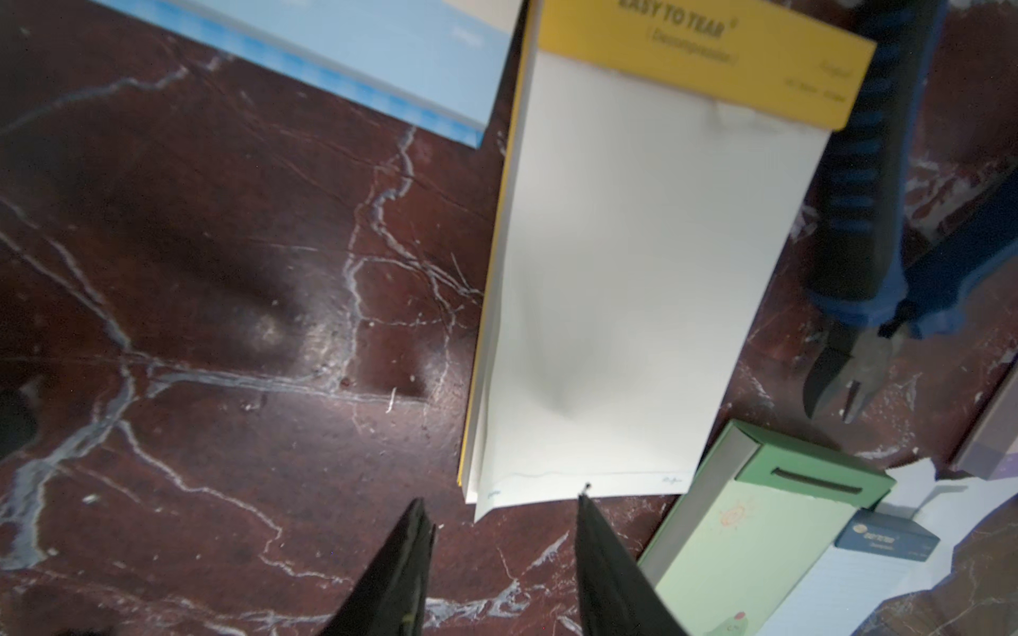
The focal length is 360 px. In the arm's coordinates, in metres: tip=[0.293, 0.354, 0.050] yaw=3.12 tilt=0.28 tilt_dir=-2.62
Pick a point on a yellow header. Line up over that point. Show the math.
Yellow header: pixel (744, 51)
Spot straight below the gripper: (483, 444)
Offset right in the image ≈ 0.065 m
Offset up in the image ≈ 0.107 m
Image right, in the arm's axes = (cos(yaw), sin(yaw)) = (cos(3.12), sin(3.12)) = (-1.000, 0.022)
Image up, in the arm's axes = (-sin(yaw), cos(yaw)) = (-0.022, -1.000)
Move = offset right × image right + offset up × image up = 0.065 × (-1.000, 0.022) + 0.107 × (-0.022, -1.000) = (-0.067, -0.106) m
Goal = tip + move = (0.293, 0.354) + (-0.067, -0.106) = (0.226, 0.248) m
Length of the move = √((-0.067)² + (-0.106)²) = 0.125 m
Lined up before moving (within 0.02 m)? 0.125 ≥ 0.02, so no
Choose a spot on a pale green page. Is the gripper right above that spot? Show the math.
Pale green page: pixel (765, 533)
Spot straight below the gripper: (483, 444)
Offset right in the image ≈ 0.131 m
Offset up in the image ≈ -0.065 m
Image right, in the arm's axes = (cos(yaw), sin(yaw)) = (cos(3.12), sin(3.12)) = (-1.000, 0.022)
Image up, in the arm's axes = (-sin(yaw), cos(yaw)) = (-0.022, -1.000)
Move = offset right × image right + offset up × image up = 0.131 × (-1.000, 0.022) + (-0.065) × (-0.022, -1.000) = (-0.130, 0.068) m
Goal = tip + move = (0.293, 0.354) + (-0.130, 0.068) = (0.163, 0.422) m
Length of the move = √((-0.130)² + 0.068²) = 0.147 m
Lined up (within 0.02 m)? 0.147 ≥ 0.02, so no
